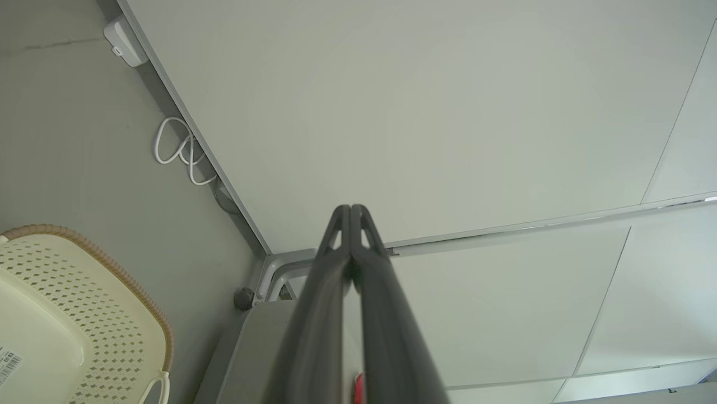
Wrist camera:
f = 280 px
The surface at (209, 43) has a depth from the camera of 57.0 centimeters.
The surface at (611, 347) lies at a distance from the surface at (209, 43) of about 184.7 centimeters.
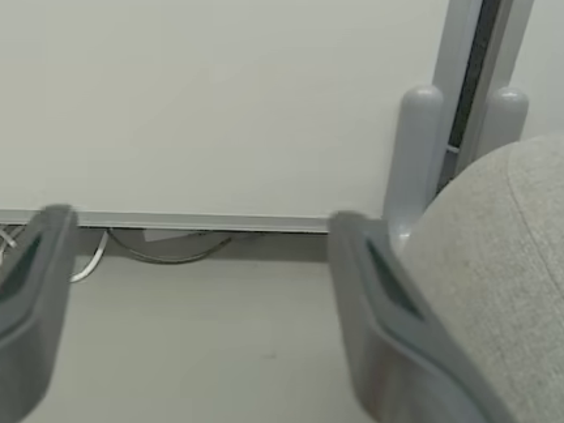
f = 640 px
The surface at (9, 116) has a depth from the camera of 62.4 centimeters.
The surface at (533, 244) lies at a distance from the surface at (300, 240) of about 53.2 centimeters.
